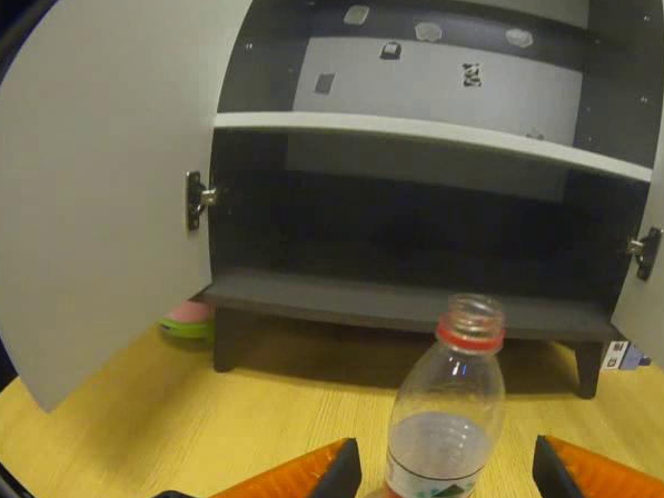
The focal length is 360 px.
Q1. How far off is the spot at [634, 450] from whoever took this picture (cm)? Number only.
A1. 21.4

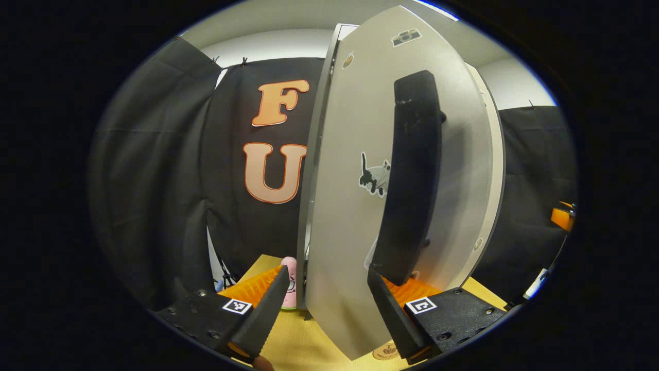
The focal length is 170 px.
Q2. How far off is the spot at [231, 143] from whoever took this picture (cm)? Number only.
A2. 67.9

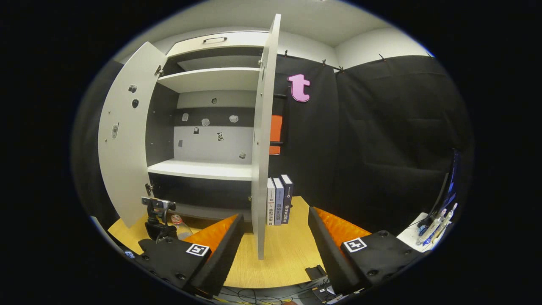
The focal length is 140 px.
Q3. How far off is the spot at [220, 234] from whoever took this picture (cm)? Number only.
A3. 9.4

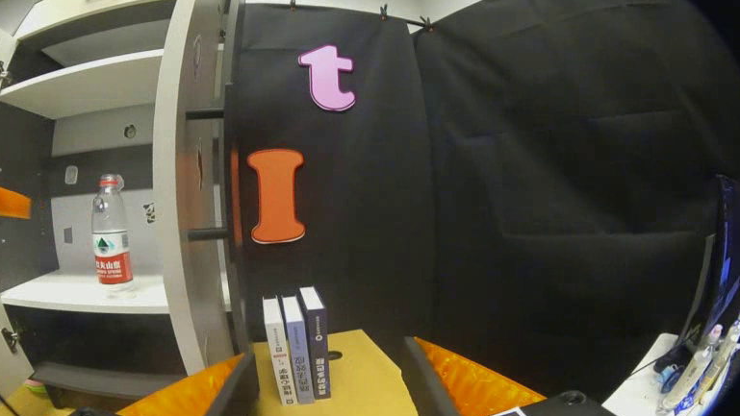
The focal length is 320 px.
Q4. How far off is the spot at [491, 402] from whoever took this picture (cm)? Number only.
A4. 8.1

